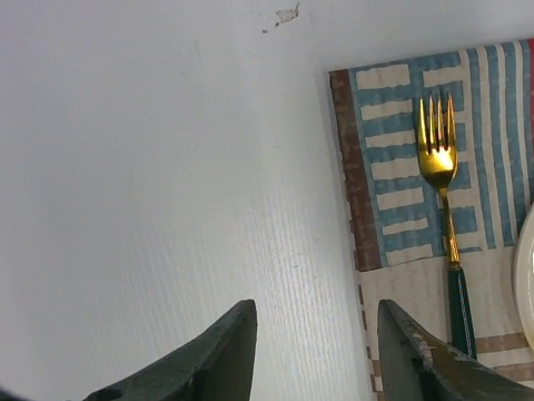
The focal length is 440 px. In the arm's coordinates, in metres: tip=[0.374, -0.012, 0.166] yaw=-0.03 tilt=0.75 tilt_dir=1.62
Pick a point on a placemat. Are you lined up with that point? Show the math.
Placemat: at (531, 97)
Where the gripper would land, going straight down: (333, 251)
Error right in the picture ≈ 0.123 m
Error up in the picture ≈ 0.097 m
Picture right, in the arm's axes = (cos(yaw), sin(yaw)) = (cos(-0.03), sin(-0.03)) = (1.000, -0.030)
Picture up, in the arm's axes = (-sin(yaw), cos(yaw)) = (0.030, 1.000)
Move = error right × picture right + error up × picture up = 0.123 × (1.000, -0.030) + 0.097 × (0.030, 1.000) = (0.126, 0.093) m
Target = tip + move = (0.374, -0.012) + (0.126, 0.093) = (0.500, 0.081) m
Length of the move = √(0.126² + 0.093²) = 0.157 m
Lined up (within 0.02 m)? 0.157 ≥ 0.02, so no
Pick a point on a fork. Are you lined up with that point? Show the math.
Fork: at (437, 157)
Where the gripper would land, going straight down: (333, 251)
Error right in the picture ≈ 0.067 m
Error up in the picture ≈ 0.061 m
Picture right, in the arm's axes = (cos(yaw), sin(yaw)) = (cos(-0.03), sin(-0.03)) = (1.000, -0.030)
Picture up, in the arm's axes = (-sin(yaw), cos(yaw)) = (0.030, 1.000)
Move = error right × picture right + error up × picture up = 0.067 × (1.000, -0.030) + 0.061 × (0.030, 1.000) = (0.069, 0.059) m
Target = tip + move = (0.374, -0.012) + (0.069, 0.059) = (0.443, 0.047) m
Length of the move = √(0.069² + 0.059²) = 0.091 m
Lined up (within 0.02 m)? 0.091 ≥ 0.02, so no
